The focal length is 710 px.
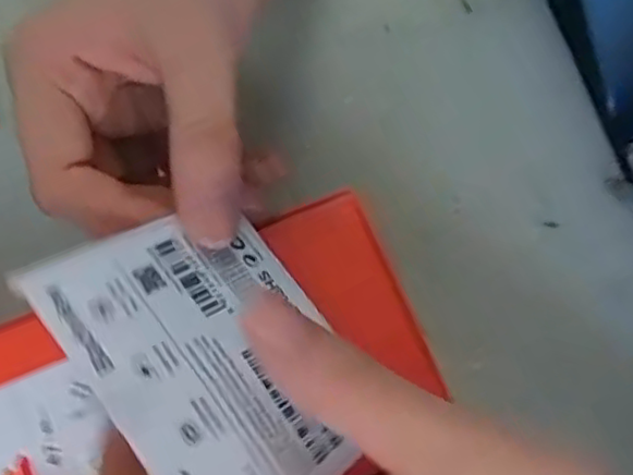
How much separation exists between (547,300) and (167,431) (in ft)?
0.611

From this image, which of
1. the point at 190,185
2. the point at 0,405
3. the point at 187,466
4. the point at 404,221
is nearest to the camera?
the point at 187,466

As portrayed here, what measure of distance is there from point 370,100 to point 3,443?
0.195 meters

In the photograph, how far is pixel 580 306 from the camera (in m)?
0.293

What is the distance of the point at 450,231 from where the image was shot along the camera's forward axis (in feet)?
0.985

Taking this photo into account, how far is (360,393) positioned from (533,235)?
164 millimetres

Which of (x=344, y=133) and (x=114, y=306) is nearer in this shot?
(x=114, y=306)

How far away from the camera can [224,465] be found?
0.164 meters

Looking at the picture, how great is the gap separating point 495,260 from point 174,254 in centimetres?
15.5

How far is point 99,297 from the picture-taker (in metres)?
0.171

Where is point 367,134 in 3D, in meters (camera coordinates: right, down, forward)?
(0.022, -0.044, 0.306)

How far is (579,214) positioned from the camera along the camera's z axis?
11.82 inches

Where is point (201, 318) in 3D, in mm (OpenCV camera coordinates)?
(-30, 21, 184)

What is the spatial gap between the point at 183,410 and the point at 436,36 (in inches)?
8.59

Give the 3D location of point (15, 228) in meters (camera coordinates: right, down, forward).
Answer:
(-0.127, -0.004, 0.297)

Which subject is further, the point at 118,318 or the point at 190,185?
the point at 190,185

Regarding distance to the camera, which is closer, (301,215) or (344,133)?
(301,215)

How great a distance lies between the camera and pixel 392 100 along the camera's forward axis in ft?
1.020

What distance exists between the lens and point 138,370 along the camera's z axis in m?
0.166

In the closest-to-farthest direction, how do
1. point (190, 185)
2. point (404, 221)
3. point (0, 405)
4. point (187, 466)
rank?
point (187, 466) < point (190, 185) < point (0, 405) < point (404, 221)

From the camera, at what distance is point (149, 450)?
15.5 centimetres

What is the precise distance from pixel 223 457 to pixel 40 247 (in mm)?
168

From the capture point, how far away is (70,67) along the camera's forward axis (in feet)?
0.656
